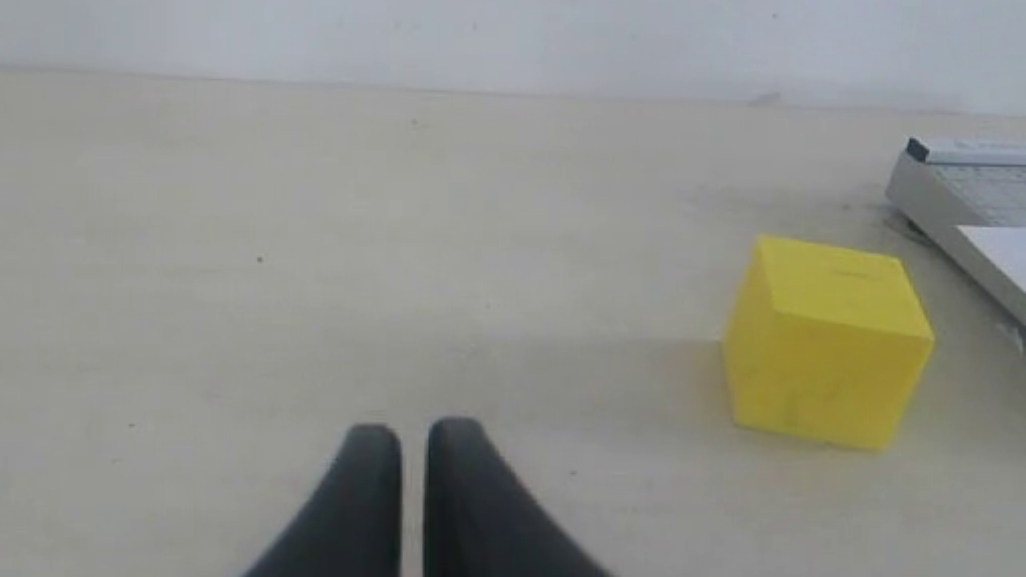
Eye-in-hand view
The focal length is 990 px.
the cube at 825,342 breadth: 8.2cm.
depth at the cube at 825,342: 38.9cm.
